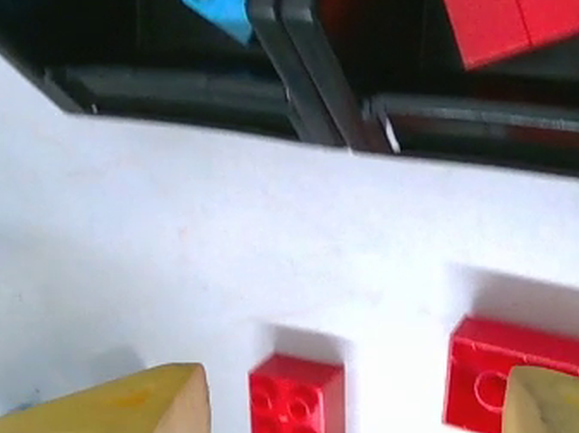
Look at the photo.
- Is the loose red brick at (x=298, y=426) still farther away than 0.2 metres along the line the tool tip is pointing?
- no
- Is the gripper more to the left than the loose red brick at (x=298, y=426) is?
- no
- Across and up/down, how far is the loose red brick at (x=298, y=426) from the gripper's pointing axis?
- 0.021 metres left; 0.129 metres down
